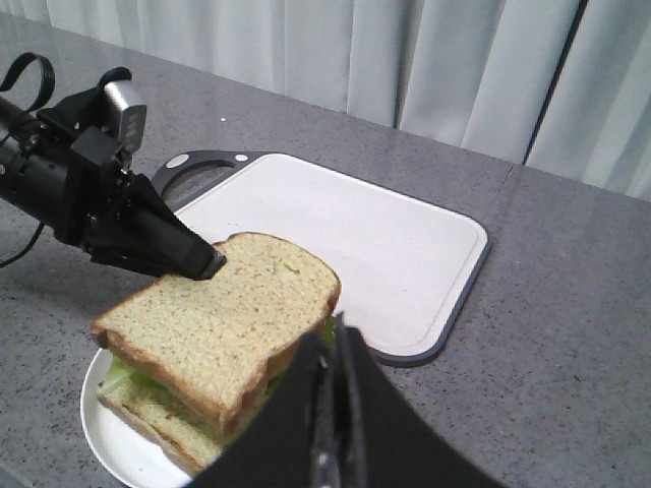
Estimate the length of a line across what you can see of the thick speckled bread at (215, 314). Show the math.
Real size ≈ 13.3 cm
Endpoints: (159, 382), (278, 238)
Size in the image = √((278 − 159)² + (382 − 238)²) = 187 px
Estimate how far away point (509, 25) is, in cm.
62.3
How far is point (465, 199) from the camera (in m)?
0.618
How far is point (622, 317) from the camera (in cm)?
47.1
